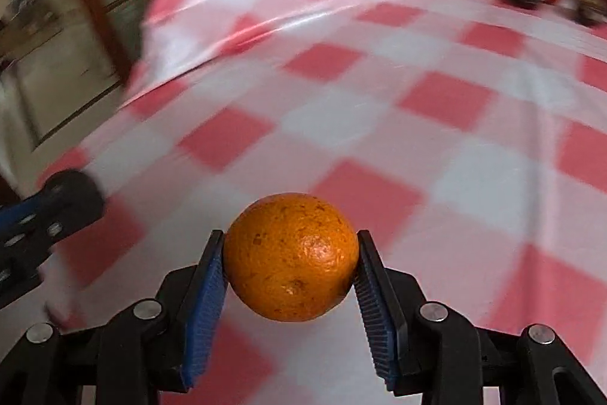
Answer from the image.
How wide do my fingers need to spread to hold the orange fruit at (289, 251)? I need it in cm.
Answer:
3.9 cm
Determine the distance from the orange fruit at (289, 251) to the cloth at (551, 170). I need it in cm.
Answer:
16.7 cm
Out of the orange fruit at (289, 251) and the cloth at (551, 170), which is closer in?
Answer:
The orange fruit
